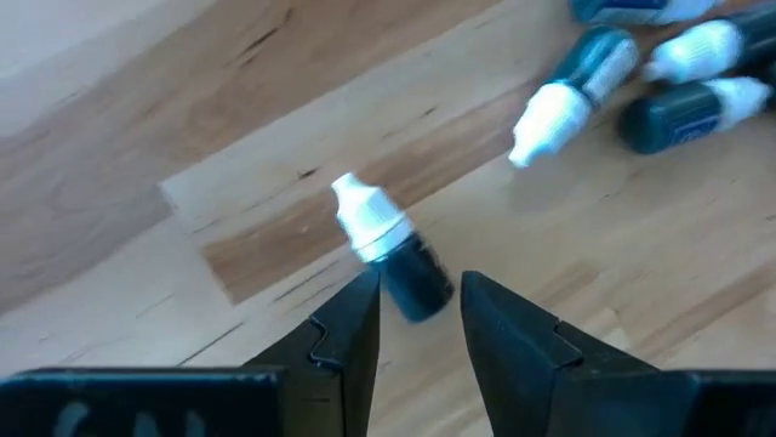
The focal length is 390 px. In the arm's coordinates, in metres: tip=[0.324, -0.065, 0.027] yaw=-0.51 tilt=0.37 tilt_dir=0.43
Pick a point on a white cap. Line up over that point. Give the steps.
White cap: pixel (376, 223)
Spot straight below the gripper: (418, 284)
Offset right in the image: about -0.012 m
Offset up in the image: about 0.018 m
Image right, in the arm's axes = (cos(yaw), sin(yaw)) = (cos(-0.51), sin(-0.51)) = (0.873, -0.488)
Image up, in the arm's axes = (-sin(yaw), cos(yaw)) = (0.488, 0.873)
Move = offset right * image right + offset up * image up = -0.012 * (0.873, -0.488) + 0.018 * (0.488, 0.873) = (-0.002, 0.022) m
Target = tip + move = (0.324, -0.065) + (-0.002, 0.022) = (0.322, -0.043) m
Length of the move = sqrt((-0.002)^2 + 0.022^2) = 0.022 m
Lined up already (within 0.02 m)? 0.022 >= 0.02, so no
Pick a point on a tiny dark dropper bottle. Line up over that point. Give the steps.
Tiny dark dropper bottle: pixel (389, 247)
Spot straight below the gripper: (418, 284)
Offset right in the image: about -0.009 m
Offset up in the image: about 0.011 m
Image right, in the arm's axes = (cos(yaw), sin(yaw)) = (cos(-0.51), sin(-0.51)) = (0.873, -0.488)
Image up, in the arm's axes = (-sin(yaw), cos(yaw)) = (0.488, 0.873)
Move = offset right * image right + offset up * image up = -0.009 * (0.873, -0.488) + 0.011 * (0.488, 0.873) = (-0.002, 0.014) m
Target = tip + move = (0.324, -0.065) + (-0.002, 0.014) = (0.322, -0.051) m
Length of the move = sqrt((-0.002)^2 + 0.014^2) = 0.014 m
Lined up already (within 0.02 m)? 0.014 < 0.02, so yes
